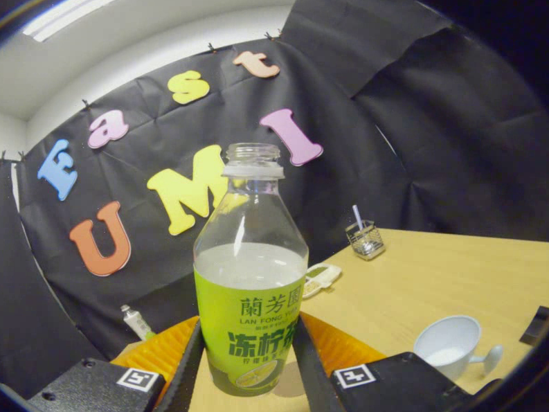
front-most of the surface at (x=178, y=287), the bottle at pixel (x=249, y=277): bottle at pixel (x=249, y=277)
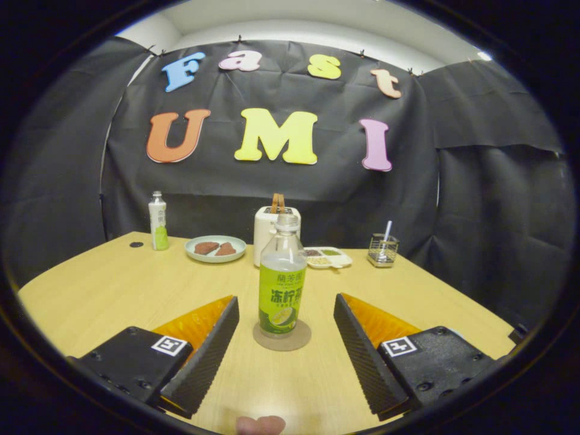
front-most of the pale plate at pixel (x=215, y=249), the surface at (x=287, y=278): surface at (x=287, y=278)
